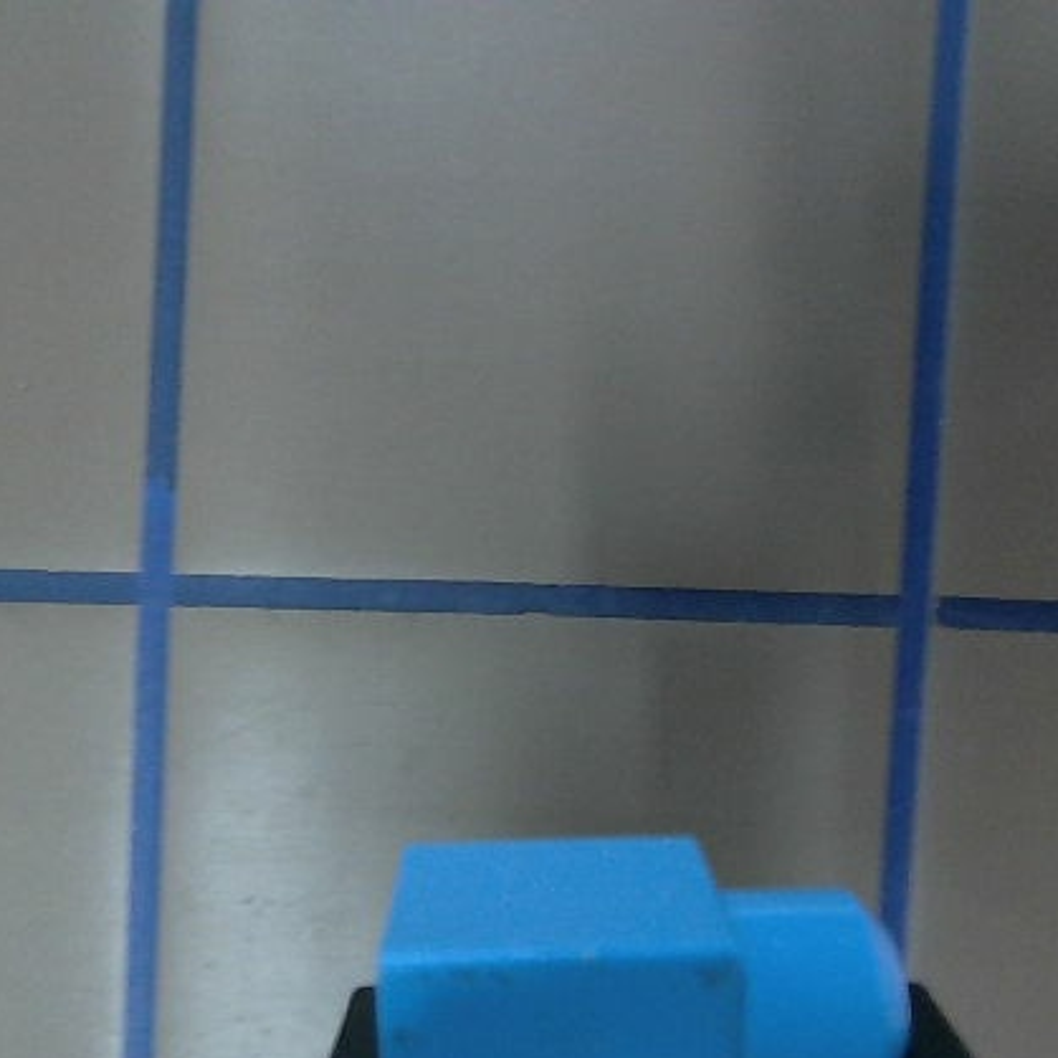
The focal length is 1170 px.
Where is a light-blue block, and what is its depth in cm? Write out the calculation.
Pixel: (563, 993)
Endpoints: (380, 1027), (740, 1027)
Size in pixels = 740 - 380 = 360 px
Real size ≈ 4.1 cm
Depth = focal length × real size / size in pixels = 1170 × 4.1 / 360 = 13.3 cm
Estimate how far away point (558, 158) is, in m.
0.370
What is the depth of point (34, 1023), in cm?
37.7
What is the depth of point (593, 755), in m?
0.378
